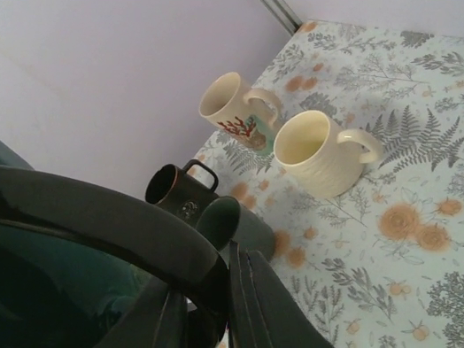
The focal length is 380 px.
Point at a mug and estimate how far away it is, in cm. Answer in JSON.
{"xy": [320, 155], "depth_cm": 47.9}
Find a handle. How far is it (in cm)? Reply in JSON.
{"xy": [357, 135], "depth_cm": 46.7}
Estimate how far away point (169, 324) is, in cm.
6.0
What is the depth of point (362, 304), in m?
0.419
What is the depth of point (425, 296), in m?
0.380
